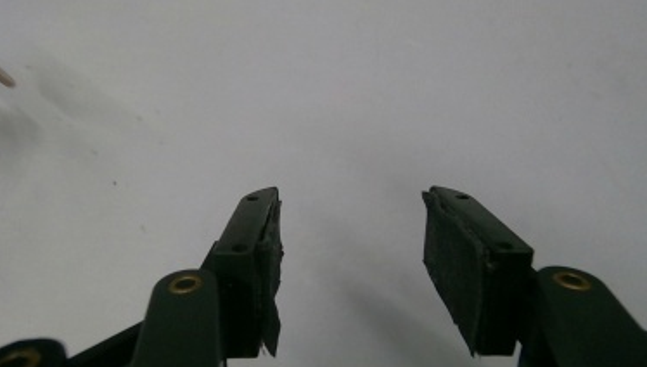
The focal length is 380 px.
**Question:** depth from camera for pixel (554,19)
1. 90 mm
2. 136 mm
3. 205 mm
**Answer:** 3

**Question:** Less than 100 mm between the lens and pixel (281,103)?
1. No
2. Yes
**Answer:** 1

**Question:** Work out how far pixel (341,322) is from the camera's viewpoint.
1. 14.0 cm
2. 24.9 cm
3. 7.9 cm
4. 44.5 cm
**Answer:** 1

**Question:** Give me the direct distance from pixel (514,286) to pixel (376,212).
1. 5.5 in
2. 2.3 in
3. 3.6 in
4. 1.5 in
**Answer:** 3

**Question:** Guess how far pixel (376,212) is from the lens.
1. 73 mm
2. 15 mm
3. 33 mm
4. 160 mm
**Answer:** 4

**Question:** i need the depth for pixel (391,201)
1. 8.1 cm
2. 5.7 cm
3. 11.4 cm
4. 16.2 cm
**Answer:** 4

